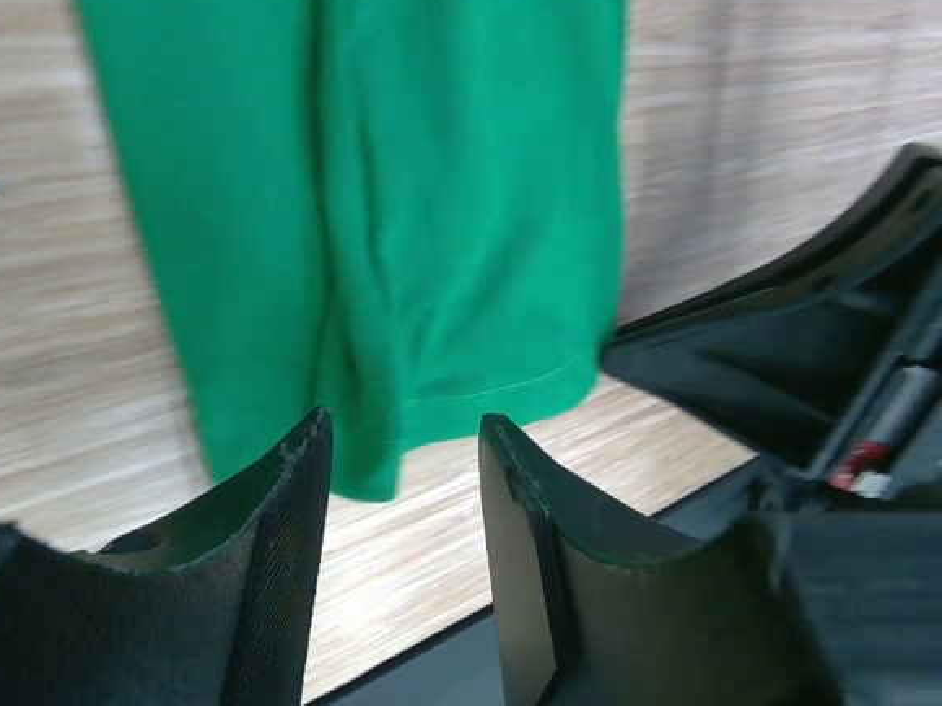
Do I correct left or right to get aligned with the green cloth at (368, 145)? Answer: Left
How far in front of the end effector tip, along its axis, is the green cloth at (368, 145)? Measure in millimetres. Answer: 62 mm
